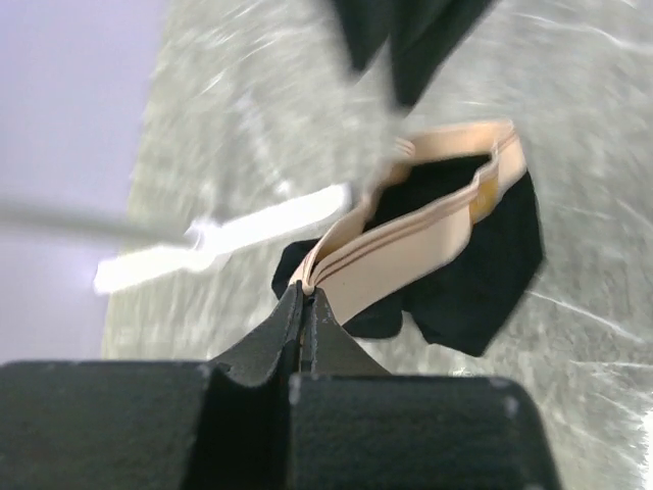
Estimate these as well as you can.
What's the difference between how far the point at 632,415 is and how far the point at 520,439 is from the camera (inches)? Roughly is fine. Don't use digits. Ten inches
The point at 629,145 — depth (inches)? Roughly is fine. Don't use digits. Twelve inches
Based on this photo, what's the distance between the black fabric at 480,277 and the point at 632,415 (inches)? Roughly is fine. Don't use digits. Six inches
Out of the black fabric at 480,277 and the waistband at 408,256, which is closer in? The waistband
